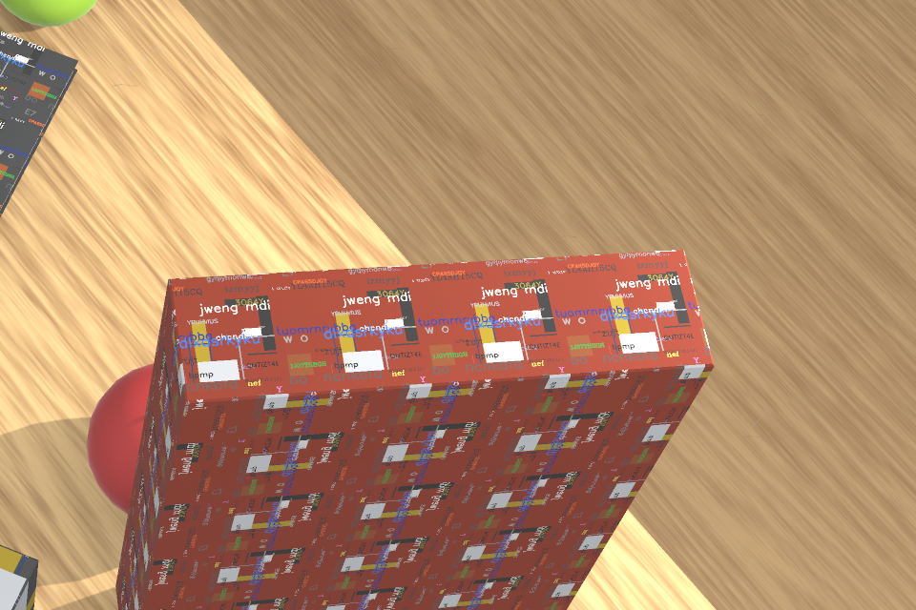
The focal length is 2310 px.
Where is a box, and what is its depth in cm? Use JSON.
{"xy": [405, 432], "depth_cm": 86.0}
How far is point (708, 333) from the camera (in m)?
2.329
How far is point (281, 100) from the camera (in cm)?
237.0
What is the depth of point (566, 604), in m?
1.051
